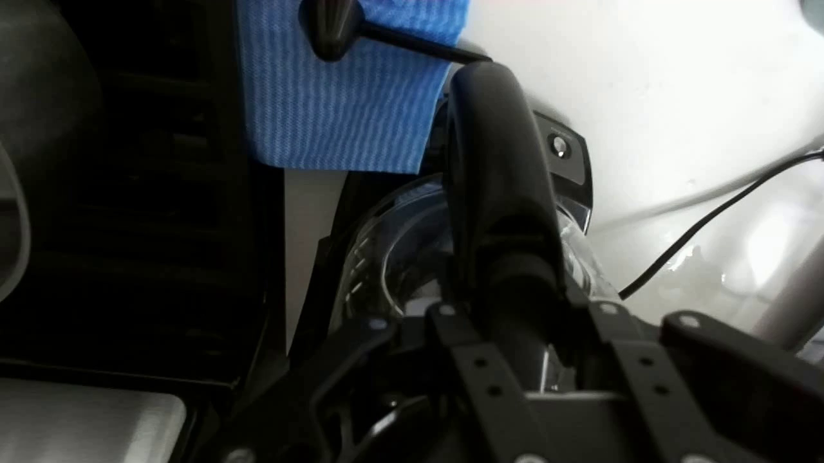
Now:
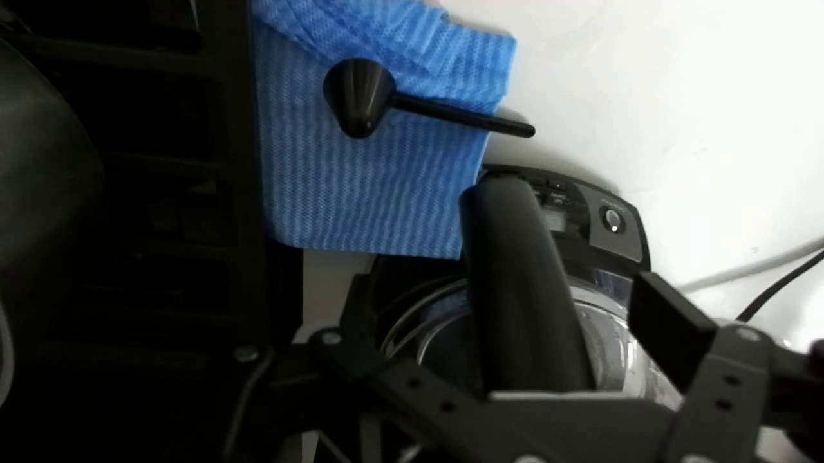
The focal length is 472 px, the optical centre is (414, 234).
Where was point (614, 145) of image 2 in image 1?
[565, 79]
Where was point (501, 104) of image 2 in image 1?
[461, 36]
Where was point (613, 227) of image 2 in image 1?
[559, 153]
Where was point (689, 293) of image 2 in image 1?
[633, 222]
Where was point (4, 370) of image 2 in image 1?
[23, 246]
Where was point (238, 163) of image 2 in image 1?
[222, 84]
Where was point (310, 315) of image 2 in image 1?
[292, 236]
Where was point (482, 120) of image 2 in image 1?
[444, 50]
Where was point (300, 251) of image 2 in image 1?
[281, 172]
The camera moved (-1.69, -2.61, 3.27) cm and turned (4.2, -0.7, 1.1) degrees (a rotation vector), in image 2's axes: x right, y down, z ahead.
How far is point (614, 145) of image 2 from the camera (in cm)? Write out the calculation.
In image 1: (565, 79)
Lens distortion: small
Corrected for the turn = (565, 79) rotated by (-4.2, 0.7, -1.1) degrees = (565, 113)
Shift in x = 565 - 614 = -49 px
Pixels from centre = 565 - 414 = 151 px
Depth = (focal length * move right - pixels from centre * move ahead) / shift = (472 * (-1.69) - 151 * 3.27) / (-49) = (-797.68 - 493.77) / (-49) = -1291.45 / (-49) = 26.4 cm
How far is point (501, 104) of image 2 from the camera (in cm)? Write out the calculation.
In image 1: (461, 36)
Lens distortion: small
Corrected for the turn = (461, 36) rotated by (-4.2, 0.7, -1.1) degrees = (462, 74)
Shift in x = 462 - 501 = -39 px
Pixels from centre = 462 - 414 = 48 px
Depth = (focal length * move right - pixels from centre * move ahead) / shift = (472 * (-1.69) - 48 * 3.27) / (-39) = (-797.68 - 156.96) / (-39) = -954.64 / (-39) = 24.5 cm
